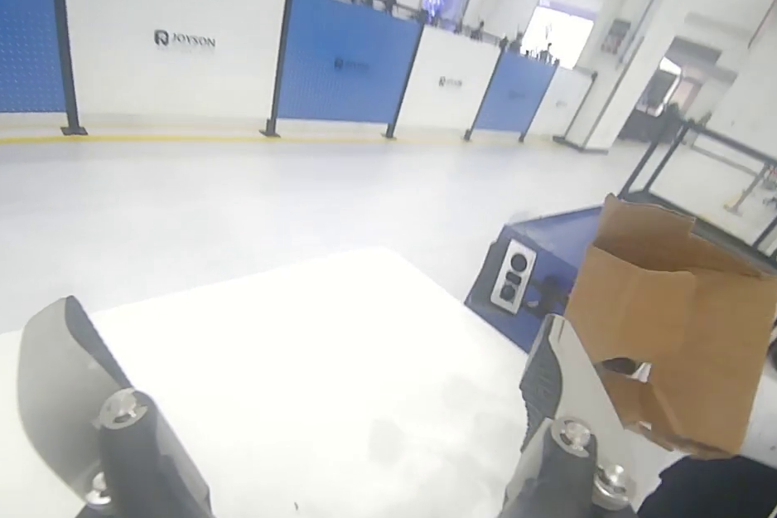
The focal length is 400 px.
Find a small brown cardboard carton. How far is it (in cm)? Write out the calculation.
Location: (662, 297)
Edges: (639, 430), (692, 234)
Span in pixels = sqrt((692 - 639)^2 + (430 - 234)^2) = 203 px
Real span: about 9.3 cm
Distance from the camera = focal length * real span / span in pixels = 400 * 9.3 / 203 = 18.3 cm
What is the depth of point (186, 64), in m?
2.765
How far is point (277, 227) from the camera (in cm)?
224.3
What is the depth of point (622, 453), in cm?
8.5
